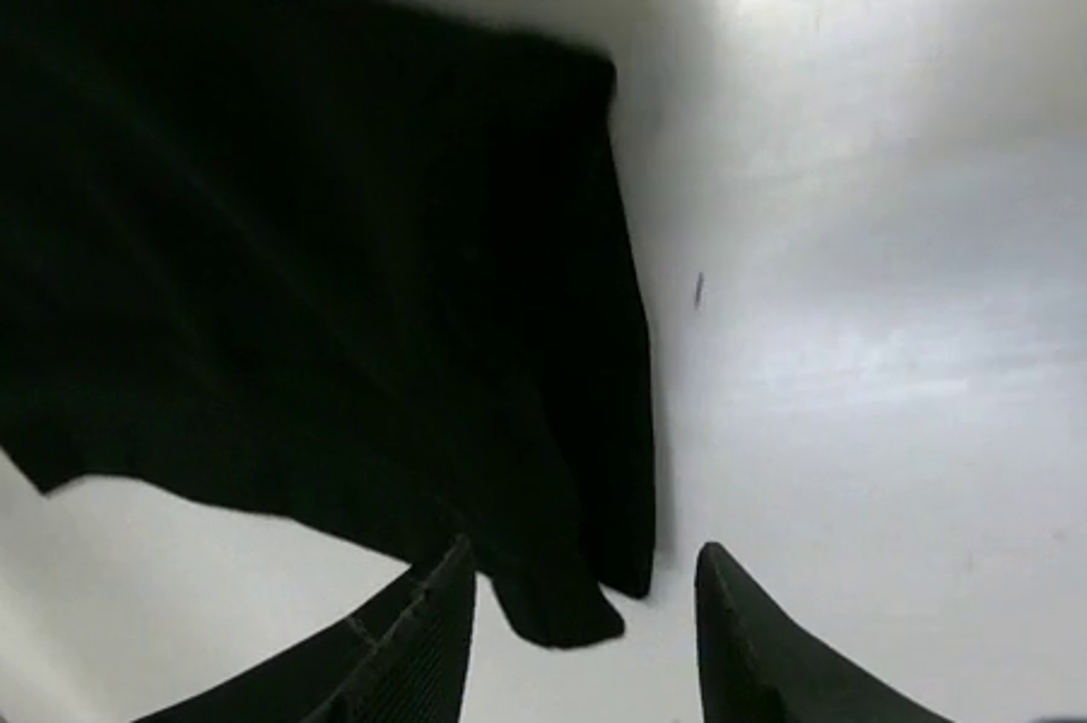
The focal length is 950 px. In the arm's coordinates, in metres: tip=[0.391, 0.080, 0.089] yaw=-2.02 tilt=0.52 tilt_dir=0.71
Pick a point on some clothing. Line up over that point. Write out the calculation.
Clothing: pixel (247, 239)
Where the gripper would land: (759, 332)
Error right in the image ≈ -0.135 m
Error up in the image ≈ -0.003 m
Image right, in the arm's axes = (cos(yaw), sin(yaw)) = (cos(-2.02), sin(-2.02)) = (-0.434, -0.901)
Image up, in the arm's axes = (-sin(yaw), cos(yaw)) = (0.901, -0.434)
Move = error right × image right + error up × image up = -0.135 × (-0.434, -0.901) + (-0.003) × (0.901, -0.434) = (0.056, 0.123) m
New position = tip + move = (0.391, 0.080) + (0.056, 0.123) = (0.447, 0.203) m
Length of the move = √(0.056² + 0.123²) = 0.135 m
Lined up to begin with (within 0.02 m)? 0.135 ≥ 0.02, so no
